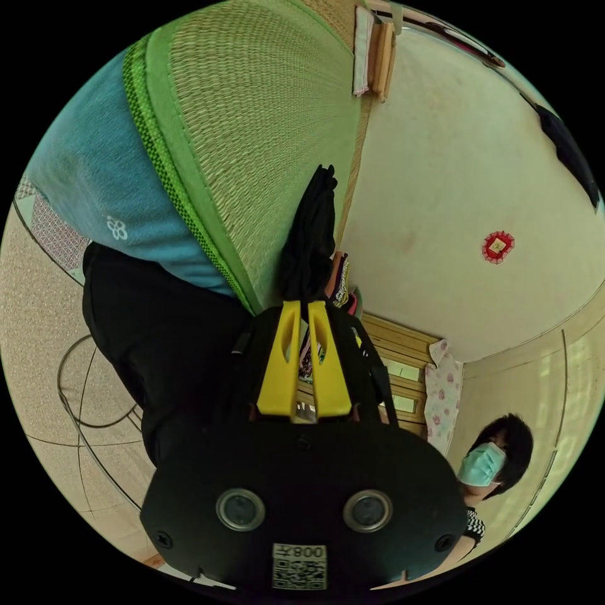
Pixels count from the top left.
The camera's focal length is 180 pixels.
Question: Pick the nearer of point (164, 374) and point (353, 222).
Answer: point (164, 374)

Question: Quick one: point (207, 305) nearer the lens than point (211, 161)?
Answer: no

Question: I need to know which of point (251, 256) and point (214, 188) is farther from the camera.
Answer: point (251, 256)

